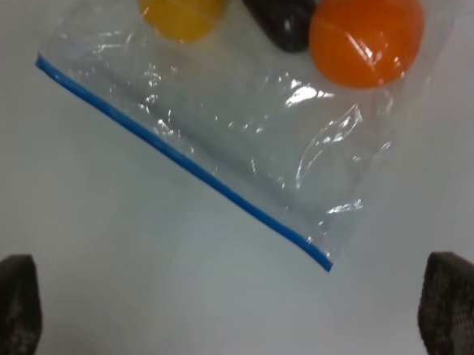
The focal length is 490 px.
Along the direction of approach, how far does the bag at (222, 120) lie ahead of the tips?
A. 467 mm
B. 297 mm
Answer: B
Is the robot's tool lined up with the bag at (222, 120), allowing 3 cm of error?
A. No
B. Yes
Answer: A
